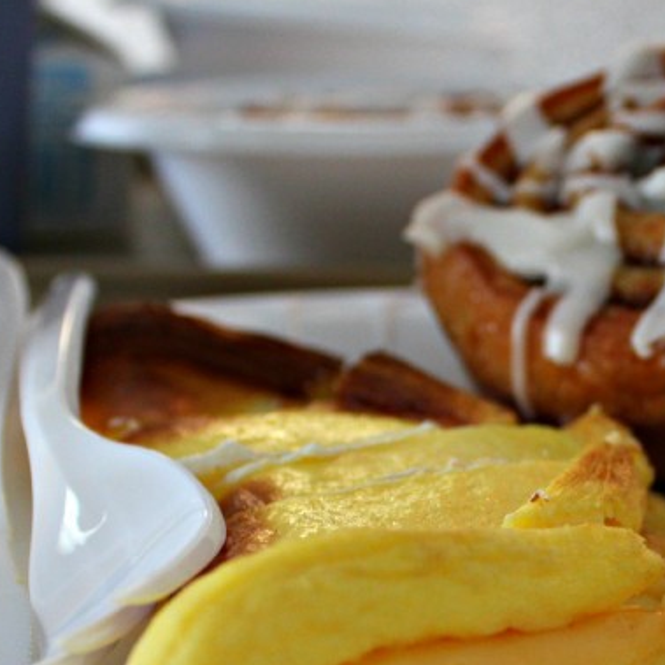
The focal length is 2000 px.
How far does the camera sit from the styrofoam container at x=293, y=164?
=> About 45.9 centimetres.
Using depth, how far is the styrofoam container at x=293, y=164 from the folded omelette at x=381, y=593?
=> About 24.7 centimetres.
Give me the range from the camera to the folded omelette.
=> About 23.4 centimetres.
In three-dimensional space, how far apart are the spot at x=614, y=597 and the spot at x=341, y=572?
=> About 3.9 centimetres.
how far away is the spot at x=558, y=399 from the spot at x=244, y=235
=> About 18.1 centimetres.
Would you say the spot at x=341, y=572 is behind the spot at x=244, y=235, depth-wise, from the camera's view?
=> No.
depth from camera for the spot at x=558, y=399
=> About 34.2 centimetres.
